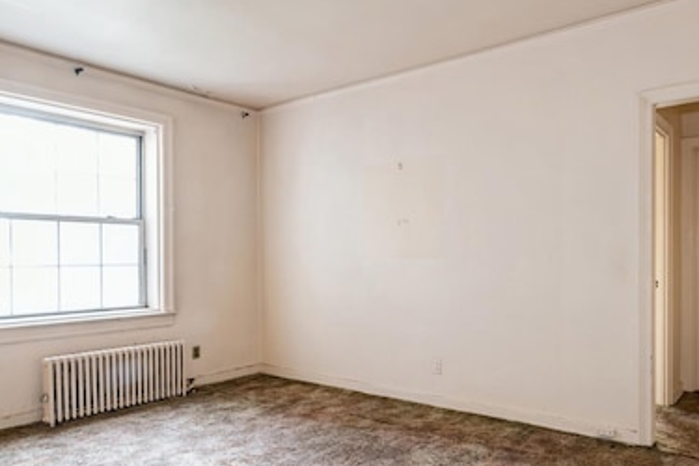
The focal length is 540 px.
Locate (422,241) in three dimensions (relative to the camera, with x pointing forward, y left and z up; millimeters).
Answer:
(4278, -598, -73)

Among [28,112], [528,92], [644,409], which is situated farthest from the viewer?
[28,112]

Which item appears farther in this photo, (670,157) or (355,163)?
(355,163)

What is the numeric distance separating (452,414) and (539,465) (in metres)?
1.09

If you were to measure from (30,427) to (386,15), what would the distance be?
3.71 metres

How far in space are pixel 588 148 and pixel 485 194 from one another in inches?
31.4

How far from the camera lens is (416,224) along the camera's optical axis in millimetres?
4323

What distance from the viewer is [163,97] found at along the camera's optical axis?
16.4 feet

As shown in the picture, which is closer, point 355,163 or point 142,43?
point 142,43

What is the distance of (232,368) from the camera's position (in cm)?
535

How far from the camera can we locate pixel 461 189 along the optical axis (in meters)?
4.04

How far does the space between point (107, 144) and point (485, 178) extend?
317 centimetres

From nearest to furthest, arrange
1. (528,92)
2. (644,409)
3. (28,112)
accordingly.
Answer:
(644,409) < (528,92) < (28,112)

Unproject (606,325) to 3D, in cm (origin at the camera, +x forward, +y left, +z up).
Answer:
(324, -164, -59)

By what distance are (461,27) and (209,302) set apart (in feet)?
10.9

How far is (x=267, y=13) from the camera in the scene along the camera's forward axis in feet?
11.4

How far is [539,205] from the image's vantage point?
360 cm

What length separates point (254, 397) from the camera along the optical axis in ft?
15.1

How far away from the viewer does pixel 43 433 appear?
12.8 feet

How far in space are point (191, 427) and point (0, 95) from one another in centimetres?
266

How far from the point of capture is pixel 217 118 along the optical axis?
5402mm

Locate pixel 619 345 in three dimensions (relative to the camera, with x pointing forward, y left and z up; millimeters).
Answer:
(3173, -1701, -708)

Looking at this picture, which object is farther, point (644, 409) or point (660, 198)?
point (660, 198)
